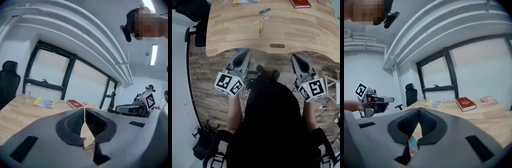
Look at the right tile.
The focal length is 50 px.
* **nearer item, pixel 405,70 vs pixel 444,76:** pixel 444,76
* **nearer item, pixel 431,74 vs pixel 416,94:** pixel 416,94
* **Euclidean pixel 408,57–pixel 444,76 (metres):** 1.14
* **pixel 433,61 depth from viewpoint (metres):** 1.27
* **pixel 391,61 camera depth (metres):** 1.15
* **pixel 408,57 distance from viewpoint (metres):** 1.27
